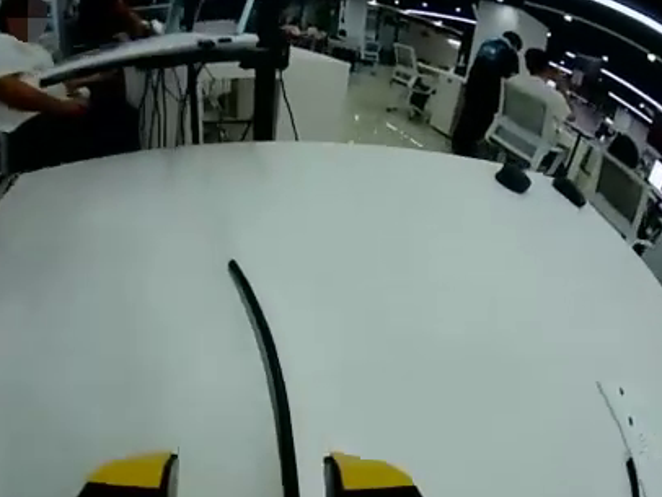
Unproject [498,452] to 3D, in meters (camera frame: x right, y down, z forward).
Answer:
(0.115, 0.119, 0.172)

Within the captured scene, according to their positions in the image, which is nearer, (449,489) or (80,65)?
(449,489)

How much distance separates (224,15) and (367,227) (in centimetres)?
36.3

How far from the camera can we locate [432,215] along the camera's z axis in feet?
1.27

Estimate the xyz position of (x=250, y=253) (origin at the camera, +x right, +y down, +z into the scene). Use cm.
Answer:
(-6.4, 0.3, 27.1)

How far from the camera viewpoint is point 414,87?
3.87m

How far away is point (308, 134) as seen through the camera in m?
1.92

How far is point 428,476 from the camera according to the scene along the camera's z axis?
154mm

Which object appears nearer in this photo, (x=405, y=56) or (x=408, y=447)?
(x=408, y=447)

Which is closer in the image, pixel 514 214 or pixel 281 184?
pixel 281 184

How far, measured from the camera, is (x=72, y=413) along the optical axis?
0.435 feet

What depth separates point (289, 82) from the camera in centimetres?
166.6

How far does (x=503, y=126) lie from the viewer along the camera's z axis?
87.66 inches

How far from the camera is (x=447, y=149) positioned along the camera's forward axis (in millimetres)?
3350

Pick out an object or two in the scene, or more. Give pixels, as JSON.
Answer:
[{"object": "cable", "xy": [269, 369]}]

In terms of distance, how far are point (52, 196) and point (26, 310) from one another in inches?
7.43

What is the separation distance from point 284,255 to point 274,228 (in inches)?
1.44

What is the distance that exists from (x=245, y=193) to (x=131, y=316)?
7.37 inches
